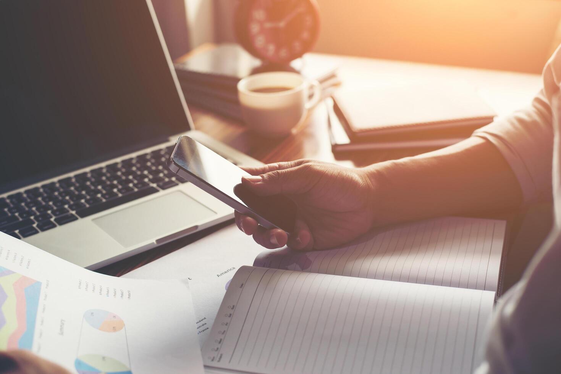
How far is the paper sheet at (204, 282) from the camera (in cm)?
53.9
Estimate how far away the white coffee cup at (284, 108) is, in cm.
81.9
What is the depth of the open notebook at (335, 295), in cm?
42.6
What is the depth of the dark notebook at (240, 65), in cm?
101.1
